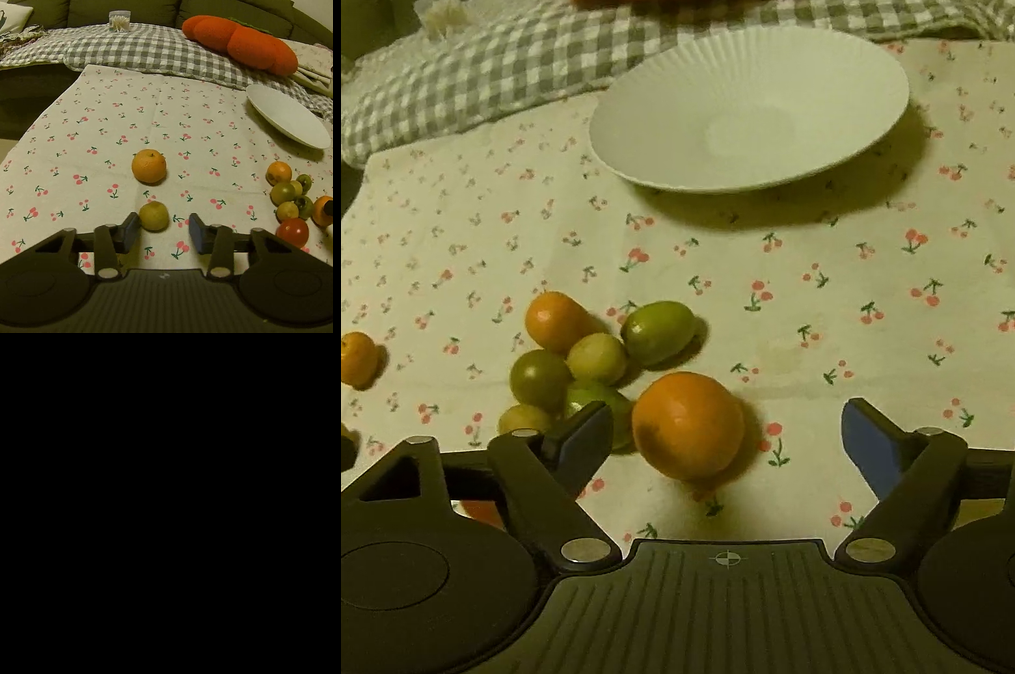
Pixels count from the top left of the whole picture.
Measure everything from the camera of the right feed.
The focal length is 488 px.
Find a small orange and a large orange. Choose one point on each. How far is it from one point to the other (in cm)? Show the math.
Small orange: pixel (555, 322), depth ≈ 21.4 cm
Large orange: pixel (687, 425), depth ≈ 16.7 cm
Gap in the image plane ≈ 7.3 cm
Depth gap = 21.4 - 16.7 = 4.7 cm
Distance = √(gap in the image plane² + depth gap²) = √(7.3² + 4.7²) = 8.7 cm
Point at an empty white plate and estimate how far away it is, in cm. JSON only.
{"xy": [748, 120], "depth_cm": 33.1}
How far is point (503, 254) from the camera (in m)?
0.297
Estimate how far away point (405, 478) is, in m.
0.072
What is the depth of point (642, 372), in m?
0.220
